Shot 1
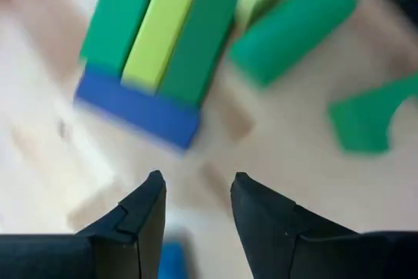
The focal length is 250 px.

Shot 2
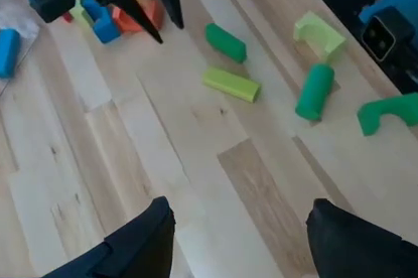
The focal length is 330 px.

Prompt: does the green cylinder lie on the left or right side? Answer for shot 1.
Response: right

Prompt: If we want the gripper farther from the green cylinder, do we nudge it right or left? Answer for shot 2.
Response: left

